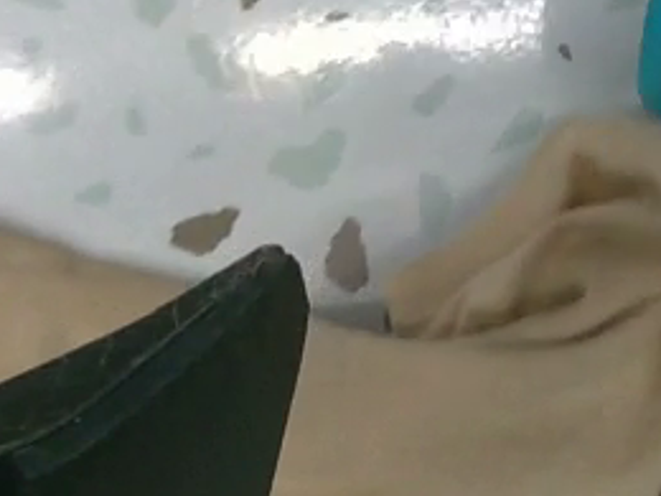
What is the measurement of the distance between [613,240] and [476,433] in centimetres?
5.4

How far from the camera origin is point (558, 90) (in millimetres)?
277

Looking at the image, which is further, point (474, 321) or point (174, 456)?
point (474, 321)

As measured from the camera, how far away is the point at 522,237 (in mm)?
230

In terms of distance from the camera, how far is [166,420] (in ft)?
0.343

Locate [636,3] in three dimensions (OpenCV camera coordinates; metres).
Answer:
(0.086, -0.069, 0.271)

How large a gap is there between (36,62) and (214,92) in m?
0.047

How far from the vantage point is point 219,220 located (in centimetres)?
28.9

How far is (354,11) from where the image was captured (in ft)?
0.911

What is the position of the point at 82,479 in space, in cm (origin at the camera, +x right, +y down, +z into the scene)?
(-1.9, 1.8, 8.8)

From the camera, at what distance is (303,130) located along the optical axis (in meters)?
0.284

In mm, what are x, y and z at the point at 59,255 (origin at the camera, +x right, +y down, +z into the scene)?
(-72, 1, 293)

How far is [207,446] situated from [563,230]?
0.119 meters

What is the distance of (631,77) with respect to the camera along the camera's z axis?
0.901 ft

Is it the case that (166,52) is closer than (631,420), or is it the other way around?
(631,420)

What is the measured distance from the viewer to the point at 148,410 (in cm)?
10.0

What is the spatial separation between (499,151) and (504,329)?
0.241 feet

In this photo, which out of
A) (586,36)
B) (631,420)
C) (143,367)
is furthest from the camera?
(586,36)

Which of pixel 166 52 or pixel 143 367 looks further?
pixel 166 52

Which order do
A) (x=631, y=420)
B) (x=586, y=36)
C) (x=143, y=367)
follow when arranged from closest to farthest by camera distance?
(x=143, y=367), (x=631, y=420), (x=586, y=36)

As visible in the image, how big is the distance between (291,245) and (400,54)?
0.201 feet

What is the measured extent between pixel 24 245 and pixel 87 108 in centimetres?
4.1

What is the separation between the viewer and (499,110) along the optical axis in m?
0.279
